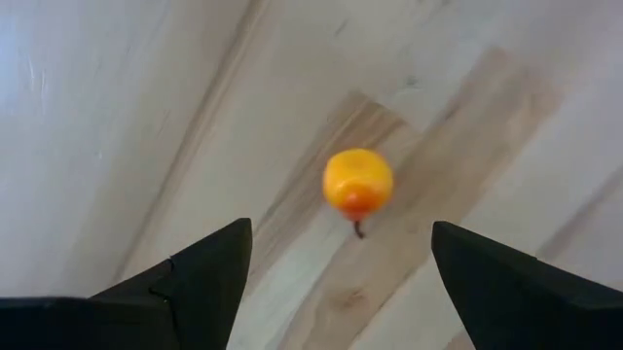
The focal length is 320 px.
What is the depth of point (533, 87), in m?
0.139
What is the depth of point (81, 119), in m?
0.160
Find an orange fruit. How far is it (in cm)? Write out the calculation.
Pixel: (358, 183)
Opposite edges: (334, 208), (386, 161)
Span in the image = sqrt((386 - 334)^2 + (208 - 161)^2) = 70 px
Actual span: about 3.0 cm
Depth = focal length * actual span / span in the image = 320 * 3.0 / 70 = 13.7 cm
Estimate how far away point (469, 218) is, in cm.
15.8
